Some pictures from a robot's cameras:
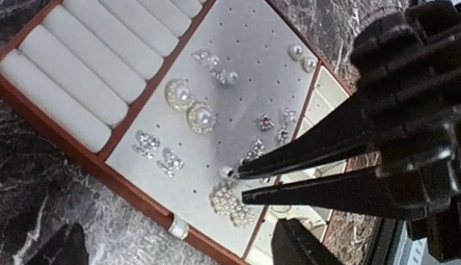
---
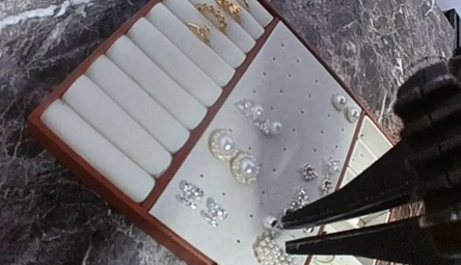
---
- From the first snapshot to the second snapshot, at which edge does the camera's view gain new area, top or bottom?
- Top.
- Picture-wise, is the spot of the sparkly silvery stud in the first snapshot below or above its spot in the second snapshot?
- Above.
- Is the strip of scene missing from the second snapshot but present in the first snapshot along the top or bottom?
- Bottom.
